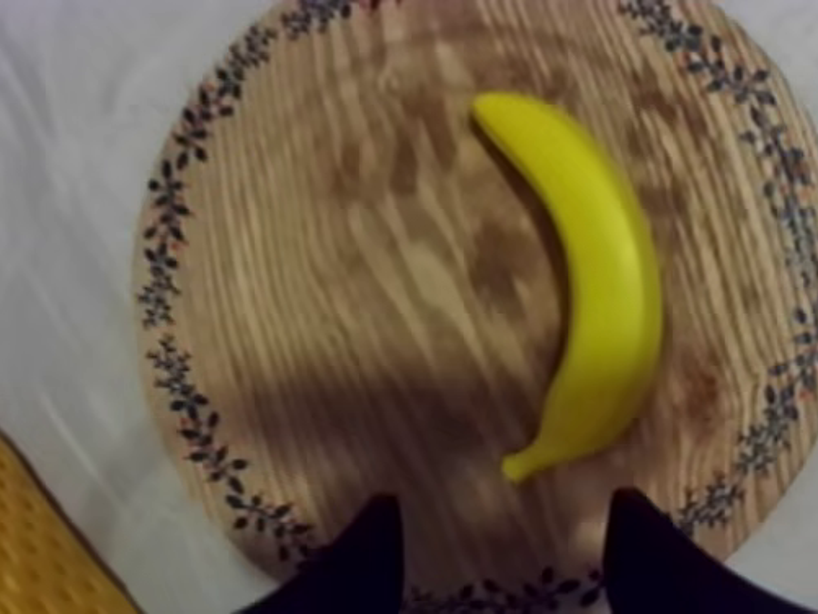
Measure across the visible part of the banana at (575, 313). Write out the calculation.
True size ≈ 14.3 cm
Opposite edges: (558, 110), (588, 453)
Size in pixels = √((588 - 558)² + (453 - 110)²) = 344 px
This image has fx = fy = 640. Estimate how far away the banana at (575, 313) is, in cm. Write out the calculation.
Distance from the camera = focal length · true size / size in pixels = 640 · 14.3 / 344 = 26.6 cm
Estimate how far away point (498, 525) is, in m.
0.262
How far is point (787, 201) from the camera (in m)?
0.243
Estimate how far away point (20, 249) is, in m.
0.300
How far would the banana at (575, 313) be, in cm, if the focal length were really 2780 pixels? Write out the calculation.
Distance from the camera = focal length · true size / size in pixels = 2780 · 14.3 / 344 = 115.6 cm
